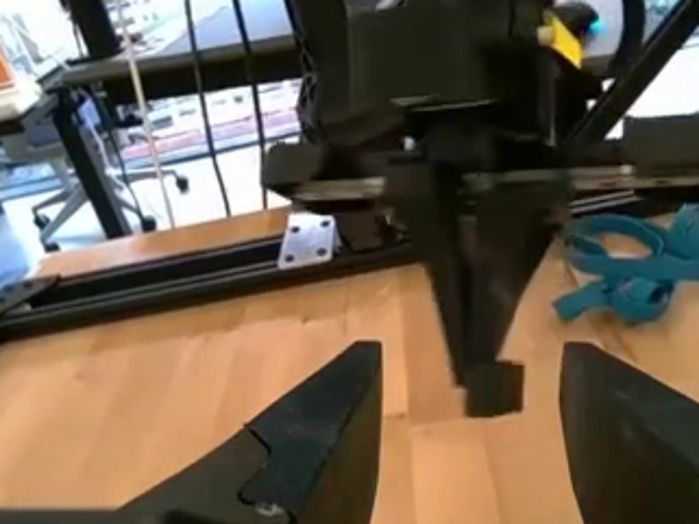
Distance of the spot at (16, 225) relative to the spot at (691, 1)? Measure in meters.

3.271 m

Is the spot at (691, 1) more than 0.8 m from where the picture was taken? Yes or no?

No

the spot at (99, 81) further than 0.7 m from cam
Yes or no?

Yes

How far does the spot at (682, 290) lie from the point of view of this shot? Measure in meters.

0.510 m

Find the real distance, not the image one, between the spot at (101, 48) and the spot at (403, 207). Measure in meters.

0.897 m

Which would the camera see as farther away: the spot at (403, 207) or the spot at (16, 225)?

The spot at (16, 225)

Estimate the camera's range to the spot at (190, 353). Measure in meters.

0.598 m

The spot at (190, 353) is how far from the spot at (682, 290)? Measure in meters.

0.395 m

